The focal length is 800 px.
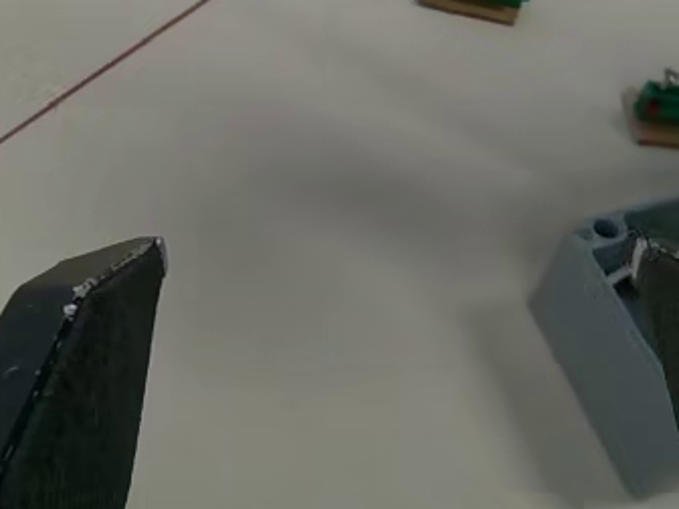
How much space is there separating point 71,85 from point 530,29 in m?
0.192

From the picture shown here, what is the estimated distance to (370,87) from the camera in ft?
1.013

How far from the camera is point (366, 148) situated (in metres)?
0.290

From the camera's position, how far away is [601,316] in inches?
8.77

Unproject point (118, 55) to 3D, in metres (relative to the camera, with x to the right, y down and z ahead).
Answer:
(-0.087, -0.078, 0.305)

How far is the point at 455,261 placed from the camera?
0.265m

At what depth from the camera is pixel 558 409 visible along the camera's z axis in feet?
0.785

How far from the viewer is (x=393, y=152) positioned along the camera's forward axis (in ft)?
0.952

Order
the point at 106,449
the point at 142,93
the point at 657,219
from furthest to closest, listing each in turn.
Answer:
the point at 142,93 > the point at 657,219 > the point at 106,449

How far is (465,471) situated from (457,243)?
7.8 cm

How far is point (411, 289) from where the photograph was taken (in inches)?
10.10

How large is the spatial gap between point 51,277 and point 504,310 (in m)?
0.194

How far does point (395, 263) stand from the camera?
261 millimetres

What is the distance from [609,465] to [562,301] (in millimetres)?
48

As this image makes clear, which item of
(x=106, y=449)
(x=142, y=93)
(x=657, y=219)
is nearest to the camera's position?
(x=106, y=449)

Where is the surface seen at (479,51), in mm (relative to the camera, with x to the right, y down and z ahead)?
(59, -85, 328)

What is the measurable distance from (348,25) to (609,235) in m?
0.152

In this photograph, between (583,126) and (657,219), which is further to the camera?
(583,126)

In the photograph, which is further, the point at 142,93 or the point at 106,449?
the point at 142,93

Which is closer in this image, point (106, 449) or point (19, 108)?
point (106, 449)

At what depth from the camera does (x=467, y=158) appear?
0.959ft

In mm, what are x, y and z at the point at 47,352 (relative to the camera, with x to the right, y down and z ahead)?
(-25, 8, 68)

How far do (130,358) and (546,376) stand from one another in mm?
182
